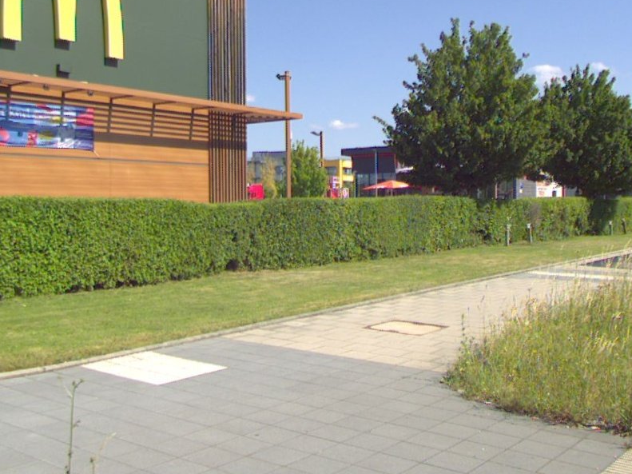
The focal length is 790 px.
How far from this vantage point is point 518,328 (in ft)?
23.8

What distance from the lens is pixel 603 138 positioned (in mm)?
30791

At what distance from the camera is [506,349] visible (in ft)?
23.4

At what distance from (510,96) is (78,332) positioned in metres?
17.2

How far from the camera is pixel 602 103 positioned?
101 ft

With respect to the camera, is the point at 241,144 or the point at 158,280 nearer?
the point at 158,280

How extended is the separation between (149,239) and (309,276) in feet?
9.90

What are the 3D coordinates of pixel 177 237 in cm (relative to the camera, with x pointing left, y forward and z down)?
(242, 1365, 2)

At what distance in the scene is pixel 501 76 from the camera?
23.0 metres

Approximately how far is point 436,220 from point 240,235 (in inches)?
296

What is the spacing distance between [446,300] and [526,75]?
565 inches

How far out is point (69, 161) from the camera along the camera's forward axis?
18905 millimetres

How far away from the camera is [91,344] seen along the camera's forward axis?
26.3 ft

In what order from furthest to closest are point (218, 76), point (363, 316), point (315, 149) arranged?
point (315, 149), point (218, 76), point (363, 316)

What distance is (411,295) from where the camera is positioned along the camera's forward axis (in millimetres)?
12409

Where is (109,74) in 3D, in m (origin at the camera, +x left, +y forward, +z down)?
(5.24, 19.87, -3.95)

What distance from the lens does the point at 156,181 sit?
834 inches

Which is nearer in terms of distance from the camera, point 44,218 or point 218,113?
point 44,218

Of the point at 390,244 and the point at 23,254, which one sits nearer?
the point at 23,254

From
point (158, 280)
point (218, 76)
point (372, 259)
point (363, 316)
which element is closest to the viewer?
point (363, 316)

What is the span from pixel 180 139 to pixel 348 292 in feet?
35.7

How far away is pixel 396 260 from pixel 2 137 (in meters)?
9.26

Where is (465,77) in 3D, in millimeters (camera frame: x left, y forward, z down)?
(-4390, 23839, -4549)
